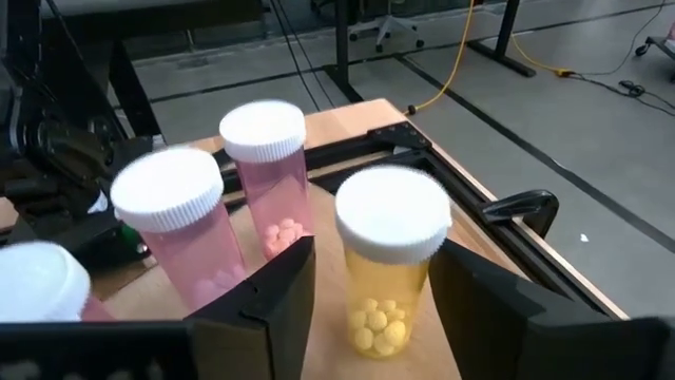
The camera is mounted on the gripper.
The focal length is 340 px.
[request] From the camera's view, which side of the pink bottle at <167, 188> faces away from the yellow medicine bottle at <392, 201>, right or left, so a sideways reach there won't hit the yellow medicine bottle at <392, 201>?
[reply] left
[request] Suppose the pink bottle at <167, 188> gets nudged to the right in the picture; would it end up more centred?
[reply] yes
